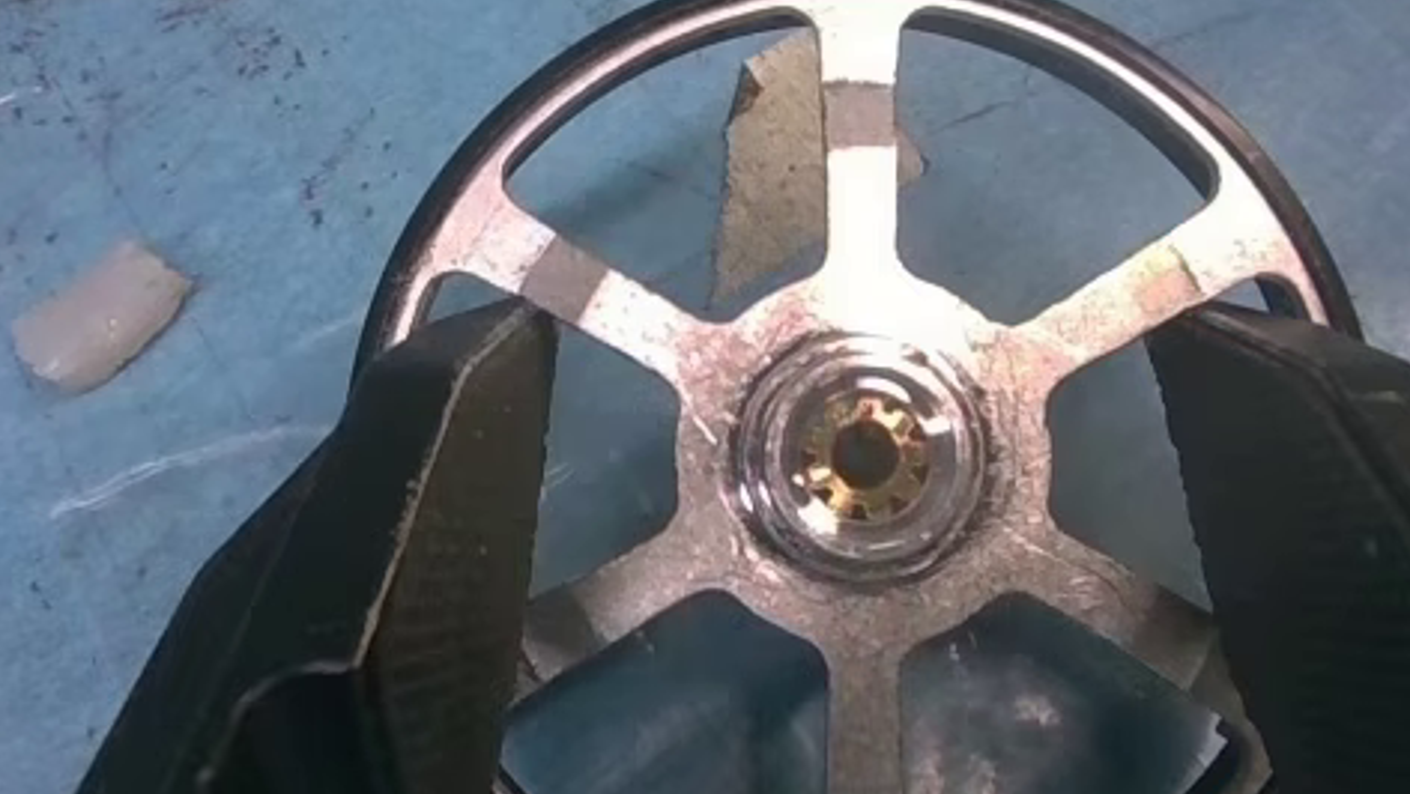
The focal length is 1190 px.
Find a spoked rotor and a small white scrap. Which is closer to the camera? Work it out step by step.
Spoked rotor: at (861, 449), depth ≈ 9.7 cm
Small white scrap: at (94, 314), depth ≈ 12.7 cm
Comparison: 9.7 < 12.7
Answer: spoked rotor
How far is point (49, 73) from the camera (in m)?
0.143
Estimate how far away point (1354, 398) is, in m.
0.076
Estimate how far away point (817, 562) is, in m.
0.097
